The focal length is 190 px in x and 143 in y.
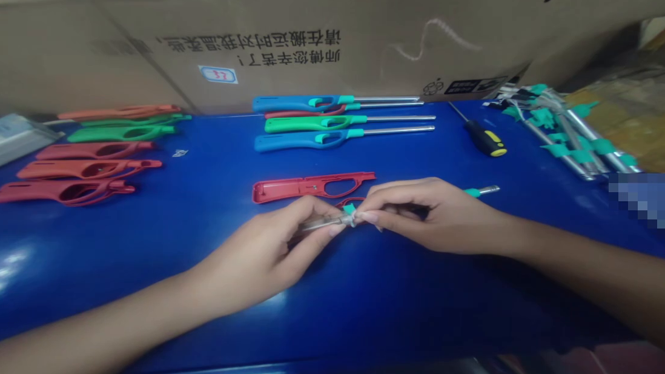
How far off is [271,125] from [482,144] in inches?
11.91

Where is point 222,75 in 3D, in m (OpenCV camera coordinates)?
(-0.150, -0.201, 0.245)

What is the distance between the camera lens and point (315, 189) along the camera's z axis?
0.24 meters

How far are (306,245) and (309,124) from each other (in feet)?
0.73

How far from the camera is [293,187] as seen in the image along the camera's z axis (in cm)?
23.8

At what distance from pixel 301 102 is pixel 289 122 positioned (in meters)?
0.04

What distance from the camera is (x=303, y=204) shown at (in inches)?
6.42

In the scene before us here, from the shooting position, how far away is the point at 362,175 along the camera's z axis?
0.25m

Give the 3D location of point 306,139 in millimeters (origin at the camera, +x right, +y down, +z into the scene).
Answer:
(-37, -88, 265)

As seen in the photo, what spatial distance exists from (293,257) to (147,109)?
0.36 metres

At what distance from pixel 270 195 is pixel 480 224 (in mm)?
203

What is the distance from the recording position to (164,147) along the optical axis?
10.79 inches

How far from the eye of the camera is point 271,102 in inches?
10.82

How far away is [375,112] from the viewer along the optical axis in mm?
316

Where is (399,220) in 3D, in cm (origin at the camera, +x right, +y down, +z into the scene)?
(5.6, 3.7, 16.9)

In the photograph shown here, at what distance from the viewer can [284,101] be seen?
0.909 ft

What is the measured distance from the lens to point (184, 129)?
29.7 centimetres

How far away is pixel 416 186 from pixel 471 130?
0.717 feet
